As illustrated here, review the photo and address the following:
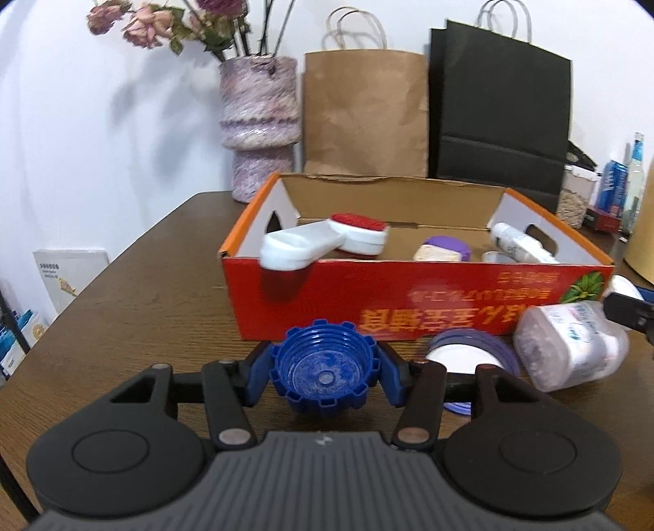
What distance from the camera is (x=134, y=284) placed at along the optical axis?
27.7cm

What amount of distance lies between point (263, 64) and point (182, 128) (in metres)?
0.260

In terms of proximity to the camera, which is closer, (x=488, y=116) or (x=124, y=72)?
(x=488, y=116)

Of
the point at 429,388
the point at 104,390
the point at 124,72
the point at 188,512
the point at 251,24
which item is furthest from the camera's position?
the point at 124,72

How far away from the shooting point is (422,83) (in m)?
0.408

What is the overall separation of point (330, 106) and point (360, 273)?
0.383m

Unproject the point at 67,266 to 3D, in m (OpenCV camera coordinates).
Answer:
(-0.809, -0.018, 0.704)

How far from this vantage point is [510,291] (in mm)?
189

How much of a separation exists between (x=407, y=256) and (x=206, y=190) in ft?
1.484

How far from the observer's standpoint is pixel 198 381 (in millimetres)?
94

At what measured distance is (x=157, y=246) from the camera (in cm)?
35.5

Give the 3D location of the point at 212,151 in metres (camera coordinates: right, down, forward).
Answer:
(-0.224, -0.241, 0.544)

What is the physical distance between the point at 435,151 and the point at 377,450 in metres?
0.474

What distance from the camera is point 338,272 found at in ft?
0.585

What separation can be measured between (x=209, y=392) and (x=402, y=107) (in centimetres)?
48.0

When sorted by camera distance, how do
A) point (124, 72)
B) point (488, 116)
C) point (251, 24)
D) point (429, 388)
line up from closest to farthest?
1. point (429, 388)
2. point (488, 116)
3. point (251, 24)
4. point (124, 72)

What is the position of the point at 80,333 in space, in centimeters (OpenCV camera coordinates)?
(-22.1, 5.5, 20.6)

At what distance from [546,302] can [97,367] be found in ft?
1.162

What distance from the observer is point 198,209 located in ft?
1.543

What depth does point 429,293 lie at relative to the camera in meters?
0.188

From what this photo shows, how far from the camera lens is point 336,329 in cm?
15.5

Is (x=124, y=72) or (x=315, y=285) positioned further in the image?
(x=124, y=72)

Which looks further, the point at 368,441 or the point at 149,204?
the point at 149,204
